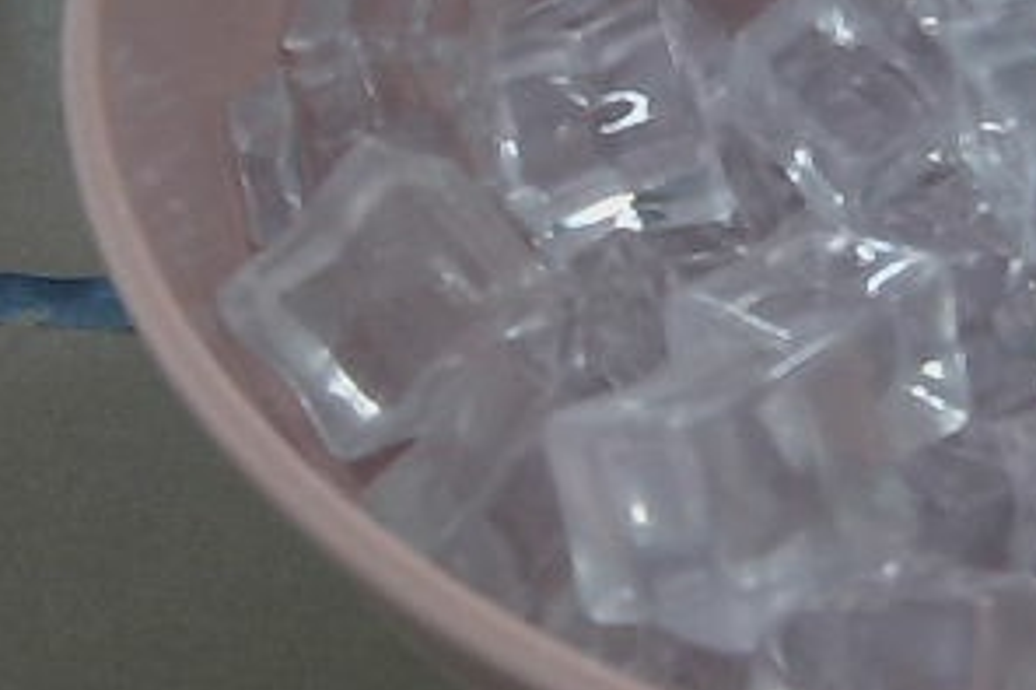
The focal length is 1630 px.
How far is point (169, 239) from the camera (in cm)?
15.1
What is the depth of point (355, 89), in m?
0.191
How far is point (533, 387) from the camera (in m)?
0.161
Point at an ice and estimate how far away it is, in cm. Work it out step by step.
Pixel: (400, 253)
Edge pixels: (292, 385), (479, 186)
Size in the image = √((479 - 292)² + (385 - 186)²) = 273 px
True size ≈ 2.9 cm
Depth = focal length × true size / size in the image = 1630 × 2.9 / 273 = 17.3 cm
